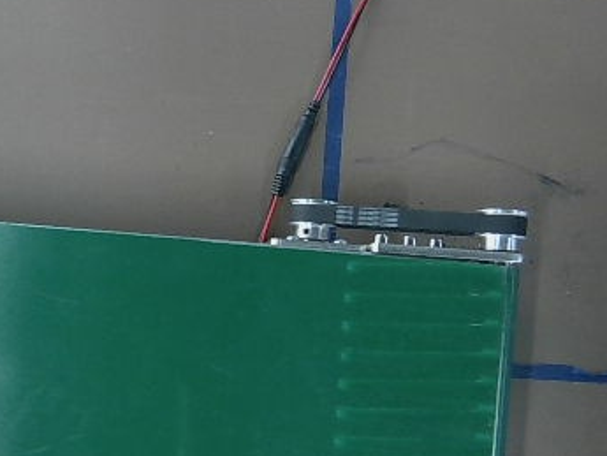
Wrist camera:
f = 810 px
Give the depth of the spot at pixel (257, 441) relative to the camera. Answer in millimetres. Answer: 414
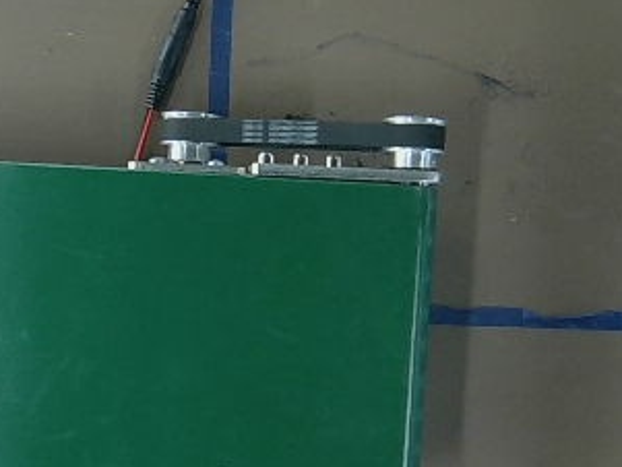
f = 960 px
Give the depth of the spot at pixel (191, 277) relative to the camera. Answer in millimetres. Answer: 402
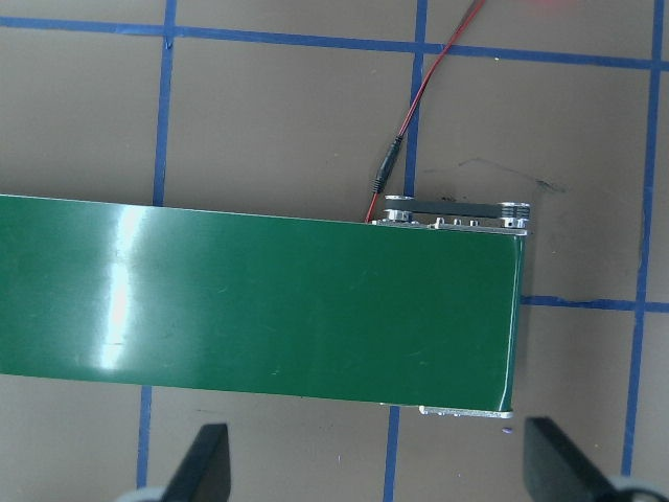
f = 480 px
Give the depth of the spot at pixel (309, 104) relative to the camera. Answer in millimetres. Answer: 470
